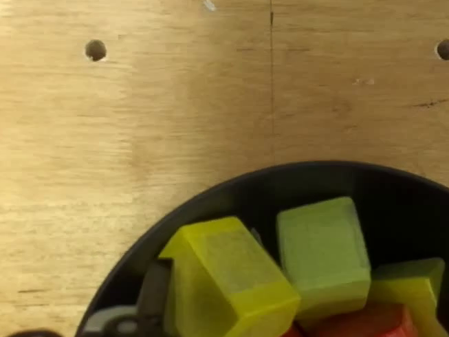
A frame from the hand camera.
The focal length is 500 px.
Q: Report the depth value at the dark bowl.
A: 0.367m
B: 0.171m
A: B
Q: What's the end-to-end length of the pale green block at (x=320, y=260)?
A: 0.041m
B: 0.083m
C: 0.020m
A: A
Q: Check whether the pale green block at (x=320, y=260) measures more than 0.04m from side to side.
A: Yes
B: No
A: B
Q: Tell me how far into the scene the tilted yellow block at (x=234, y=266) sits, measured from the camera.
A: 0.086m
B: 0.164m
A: B
